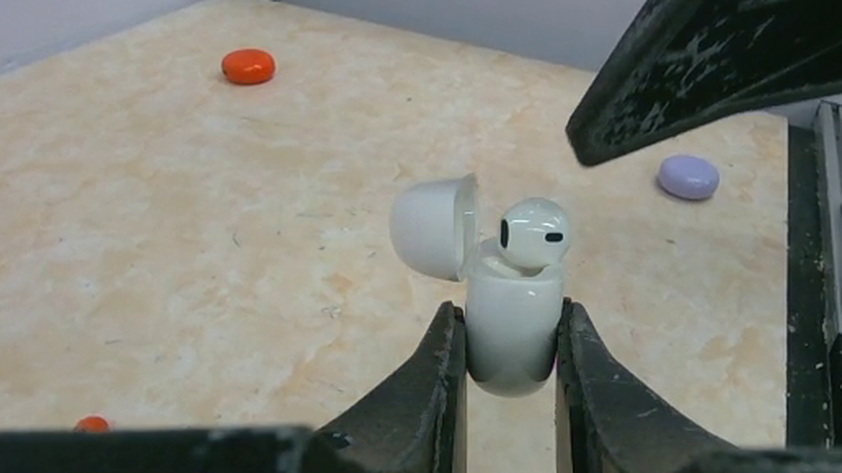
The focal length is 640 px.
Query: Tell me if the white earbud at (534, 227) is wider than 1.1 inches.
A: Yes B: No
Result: B: No
